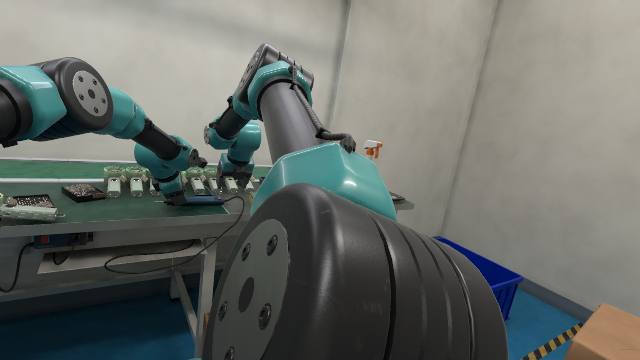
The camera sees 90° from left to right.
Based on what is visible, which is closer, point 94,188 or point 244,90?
point 244,90

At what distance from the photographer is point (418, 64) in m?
2.35

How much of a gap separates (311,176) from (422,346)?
0.12m

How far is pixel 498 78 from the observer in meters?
2.62

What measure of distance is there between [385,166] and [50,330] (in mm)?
2122

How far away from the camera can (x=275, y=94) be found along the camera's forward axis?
420 mm

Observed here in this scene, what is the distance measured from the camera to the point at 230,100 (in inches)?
27.21

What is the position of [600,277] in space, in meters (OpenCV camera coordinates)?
(1.815, 0.631, 2.072)

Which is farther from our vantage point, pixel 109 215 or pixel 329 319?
pixel 109 215

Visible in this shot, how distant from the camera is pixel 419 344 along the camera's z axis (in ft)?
0.43

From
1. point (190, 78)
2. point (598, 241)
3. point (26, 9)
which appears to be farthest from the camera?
point (598, 241)

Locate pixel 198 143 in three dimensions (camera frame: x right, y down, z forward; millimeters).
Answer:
(-634, -191, 1672)

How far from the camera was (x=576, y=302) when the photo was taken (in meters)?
2.18

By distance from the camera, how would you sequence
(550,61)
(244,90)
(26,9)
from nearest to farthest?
(244,90)
(26,9)
(550,61)

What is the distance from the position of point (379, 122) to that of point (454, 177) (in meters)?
1.11

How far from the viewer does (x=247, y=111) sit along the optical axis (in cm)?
67.2

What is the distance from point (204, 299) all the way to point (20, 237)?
22.17 inches

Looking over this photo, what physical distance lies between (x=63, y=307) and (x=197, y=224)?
1.04m

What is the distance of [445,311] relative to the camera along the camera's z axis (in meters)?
0.14

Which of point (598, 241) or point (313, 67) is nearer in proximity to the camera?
point (313, 67)

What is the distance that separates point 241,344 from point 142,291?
189.0 centimetres

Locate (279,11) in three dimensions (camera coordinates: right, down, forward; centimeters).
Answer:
(-21.6, -90.1, 171.1)

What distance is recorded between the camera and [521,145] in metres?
2.47
